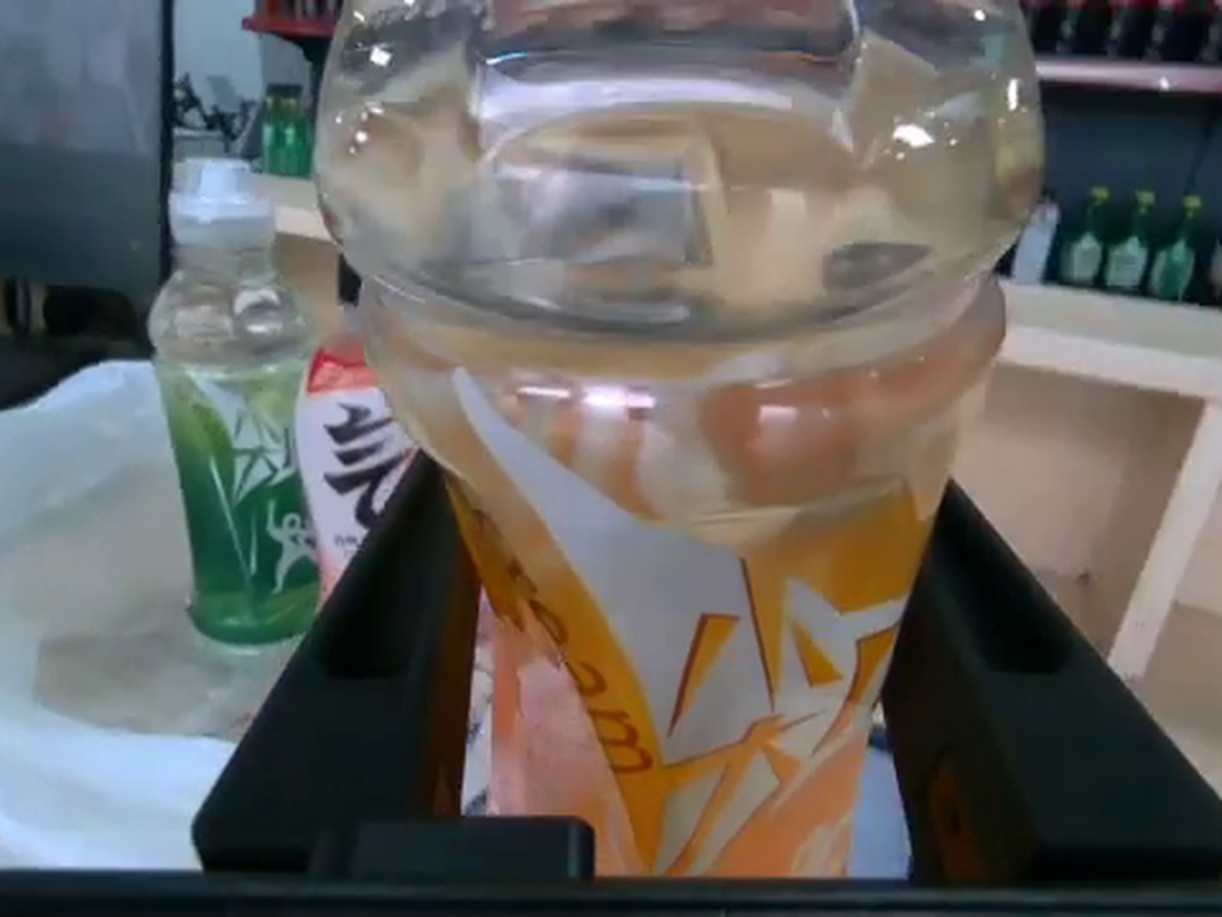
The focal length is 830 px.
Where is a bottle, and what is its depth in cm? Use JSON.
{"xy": [232, 334], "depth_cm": 34.2}
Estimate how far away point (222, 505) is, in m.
0.372
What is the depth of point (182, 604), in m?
0.435
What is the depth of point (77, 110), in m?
0.631
